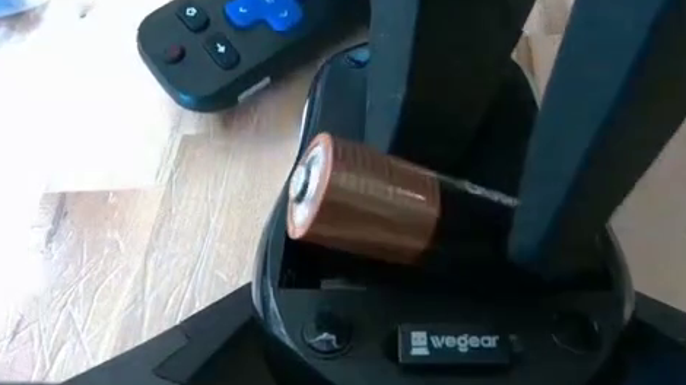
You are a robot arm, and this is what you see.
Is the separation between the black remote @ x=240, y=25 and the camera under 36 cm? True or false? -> True.
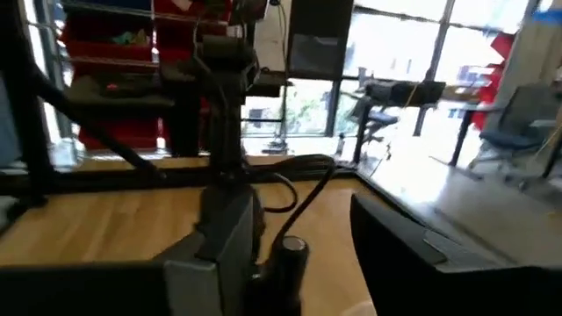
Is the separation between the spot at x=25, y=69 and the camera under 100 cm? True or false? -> True.
